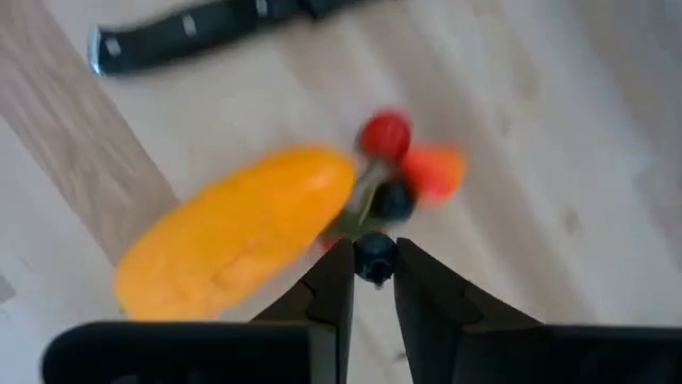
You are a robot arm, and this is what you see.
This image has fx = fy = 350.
the surface at (310, 70) z distance from camera: 7.6 in
the surface at (525, 281) distance from lens: 8.6 in
sensor-to-surface at (335, 30) distance: 7.7 in
camera depth of the surface at (34, 112): 6.8 in
the surface at (181, 193) camera distance: 7.3 in
